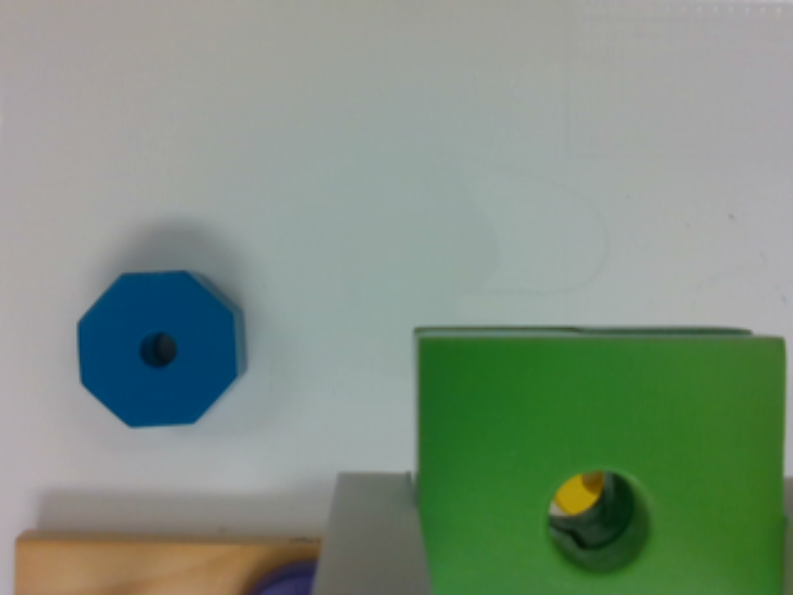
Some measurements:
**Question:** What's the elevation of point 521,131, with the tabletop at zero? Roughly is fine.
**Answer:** 0 centimetres

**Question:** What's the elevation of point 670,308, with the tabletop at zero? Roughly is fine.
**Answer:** 0 centimetres

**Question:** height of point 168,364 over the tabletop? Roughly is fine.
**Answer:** 3 centimetres

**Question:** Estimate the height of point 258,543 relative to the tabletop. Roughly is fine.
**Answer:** 2 centimetres

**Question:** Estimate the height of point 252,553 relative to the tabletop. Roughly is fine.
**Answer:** 2 centimetres

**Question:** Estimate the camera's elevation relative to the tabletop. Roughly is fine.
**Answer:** 38 centimetres

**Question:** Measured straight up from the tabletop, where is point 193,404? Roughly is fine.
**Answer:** 3 centimetres

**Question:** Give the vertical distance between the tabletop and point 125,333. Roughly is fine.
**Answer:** 3 centimetres

